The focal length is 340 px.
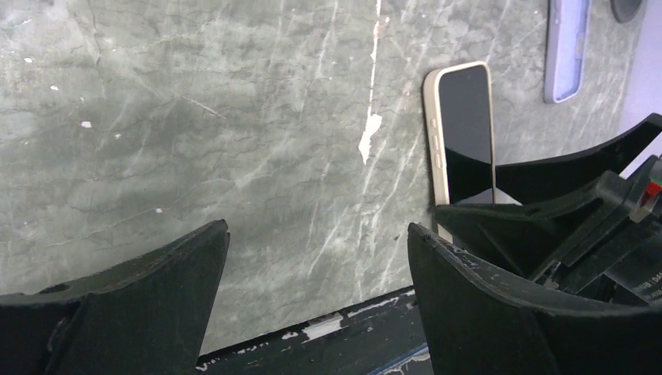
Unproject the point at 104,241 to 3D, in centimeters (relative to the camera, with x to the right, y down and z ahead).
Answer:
(-9.5, 2.2, 14.1)

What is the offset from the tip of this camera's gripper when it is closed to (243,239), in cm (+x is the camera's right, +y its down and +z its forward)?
(-4.0, 0.9, 3.1)

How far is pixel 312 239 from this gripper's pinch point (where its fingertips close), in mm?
61

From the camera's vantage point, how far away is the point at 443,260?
0.331 ft

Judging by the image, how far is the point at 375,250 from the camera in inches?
9.66

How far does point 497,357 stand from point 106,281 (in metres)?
0.091

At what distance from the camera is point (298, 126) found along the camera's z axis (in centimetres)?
18.7

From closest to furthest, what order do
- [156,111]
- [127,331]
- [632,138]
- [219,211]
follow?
1. [127,331]
2. [156,111]
3. [219,211]
4. [632,138]

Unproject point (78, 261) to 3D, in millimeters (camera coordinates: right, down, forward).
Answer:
(-103, 29, 136)

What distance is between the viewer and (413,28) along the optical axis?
0.227 meters

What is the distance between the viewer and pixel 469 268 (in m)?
0.093

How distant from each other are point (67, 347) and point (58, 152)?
0.096 meters

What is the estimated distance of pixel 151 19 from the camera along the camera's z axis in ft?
0.445

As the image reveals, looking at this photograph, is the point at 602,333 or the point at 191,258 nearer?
the point at 602,333

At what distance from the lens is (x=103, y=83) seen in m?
0.130

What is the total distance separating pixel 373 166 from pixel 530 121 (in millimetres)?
236

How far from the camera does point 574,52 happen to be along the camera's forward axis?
388 mm

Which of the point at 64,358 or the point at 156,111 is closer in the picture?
the point at 64,358

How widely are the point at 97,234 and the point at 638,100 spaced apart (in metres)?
0.813

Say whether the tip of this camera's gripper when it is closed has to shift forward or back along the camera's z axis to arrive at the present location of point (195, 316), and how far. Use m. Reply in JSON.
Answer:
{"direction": "back", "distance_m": 0.034}

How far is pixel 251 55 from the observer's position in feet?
0.537

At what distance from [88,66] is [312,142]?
0.355 ft

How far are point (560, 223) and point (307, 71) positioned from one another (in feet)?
0.527

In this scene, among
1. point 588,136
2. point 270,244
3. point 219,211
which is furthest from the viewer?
point 588,136

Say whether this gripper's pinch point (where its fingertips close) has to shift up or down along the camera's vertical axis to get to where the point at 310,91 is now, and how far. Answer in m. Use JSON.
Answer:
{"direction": "up", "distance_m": 0.072}

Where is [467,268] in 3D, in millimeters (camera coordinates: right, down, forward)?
(38, 22, 93)
